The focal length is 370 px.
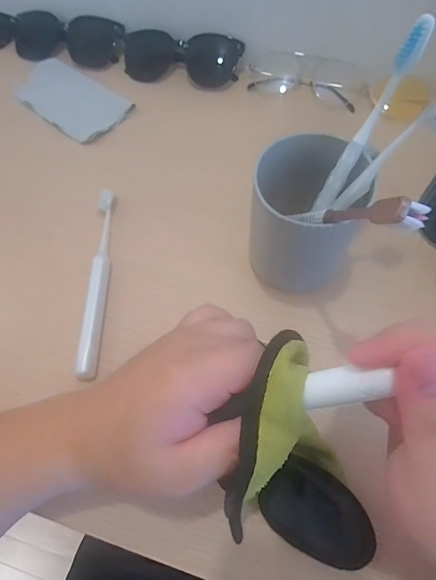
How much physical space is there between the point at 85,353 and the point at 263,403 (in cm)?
17.7

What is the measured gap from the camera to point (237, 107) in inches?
16.91

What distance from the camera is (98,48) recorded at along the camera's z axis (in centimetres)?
44.6

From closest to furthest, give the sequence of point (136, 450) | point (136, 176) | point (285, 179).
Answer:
point (136, 450), point (285, 179), point (136, 176)

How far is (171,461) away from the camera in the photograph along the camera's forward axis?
0.574ft

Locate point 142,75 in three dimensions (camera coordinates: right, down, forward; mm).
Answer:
(-89, -253, 440)

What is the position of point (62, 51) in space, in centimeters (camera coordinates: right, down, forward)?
(-18.8, -28.8, 45.2)

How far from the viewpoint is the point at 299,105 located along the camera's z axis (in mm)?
421

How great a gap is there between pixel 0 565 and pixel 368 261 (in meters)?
1.075

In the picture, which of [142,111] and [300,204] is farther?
[142,111]

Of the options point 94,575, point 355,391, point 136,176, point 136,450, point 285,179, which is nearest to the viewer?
point 355,391

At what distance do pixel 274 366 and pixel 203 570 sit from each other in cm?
17.3

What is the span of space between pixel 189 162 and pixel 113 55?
175 mm

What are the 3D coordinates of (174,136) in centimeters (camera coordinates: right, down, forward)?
(-4.9, -17.2, 41.8)

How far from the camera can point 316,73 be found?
0.419m

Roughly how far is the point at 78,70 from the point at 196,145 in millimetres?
176

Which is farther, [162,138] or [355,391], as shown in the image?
[162,138]

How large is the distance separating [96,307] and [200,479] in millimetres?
179

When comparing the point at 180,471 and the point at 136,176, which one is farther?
the point at 136,176

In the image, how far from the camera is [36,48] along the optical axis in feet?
1.481

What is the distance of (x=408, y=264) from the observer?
13.09 inches

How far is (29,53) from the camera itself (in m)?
0.453

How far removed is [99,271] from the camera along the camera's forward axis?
32.4 cm
